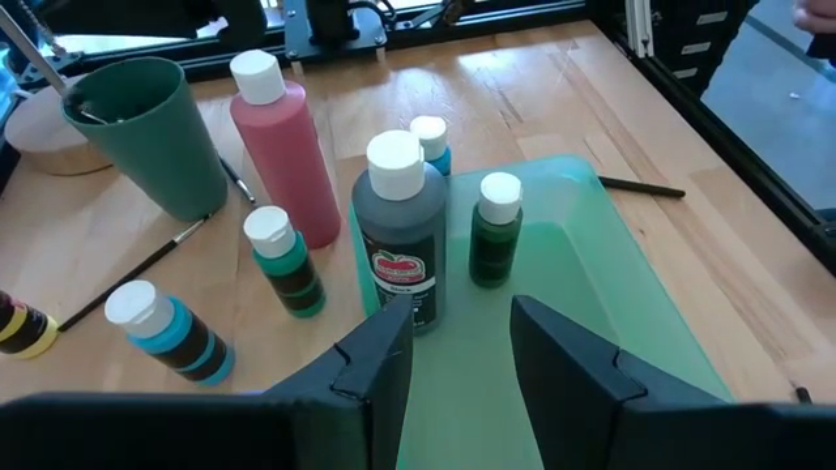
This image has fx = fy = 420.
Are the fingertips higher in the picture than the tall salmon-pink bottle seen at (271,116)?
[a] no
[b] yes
[a] no
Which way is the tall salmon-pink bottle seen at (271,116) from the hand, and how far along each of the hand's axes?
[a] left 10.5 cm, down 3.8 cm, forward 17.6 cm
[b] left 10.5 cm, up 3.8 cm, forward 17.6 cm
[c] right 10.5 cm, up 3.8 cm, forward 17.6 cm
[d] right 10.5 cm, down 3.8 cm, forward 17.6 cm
[b] left 10.5 cm, up 3.8 cm, forward 17.6 cm
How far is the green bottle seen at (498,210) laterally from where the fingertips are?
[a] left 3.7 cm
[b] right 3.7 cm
[b] right 3.7 cm
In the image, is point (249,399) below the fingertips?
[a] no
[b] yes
[b] yes
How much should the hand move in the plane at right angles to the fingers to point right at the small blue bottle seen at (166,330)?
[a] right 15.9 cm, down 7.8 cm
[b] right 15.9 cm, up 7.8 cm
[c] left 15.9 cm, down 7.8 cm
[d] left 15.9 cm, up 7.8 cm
[c] left 15.9 cm, down 7.8 cm
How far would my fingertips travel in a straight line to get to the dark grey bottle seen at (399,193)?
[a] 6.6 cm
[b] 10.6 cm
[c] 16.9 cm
[b] 10.6 cm
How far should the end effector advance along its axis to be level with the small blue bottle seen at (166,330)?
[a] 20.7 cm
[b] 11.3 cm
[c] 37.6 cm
[b] 11.3 cm
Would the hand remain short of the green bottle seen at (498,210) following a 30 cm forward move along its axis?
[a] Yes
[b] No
[b] No
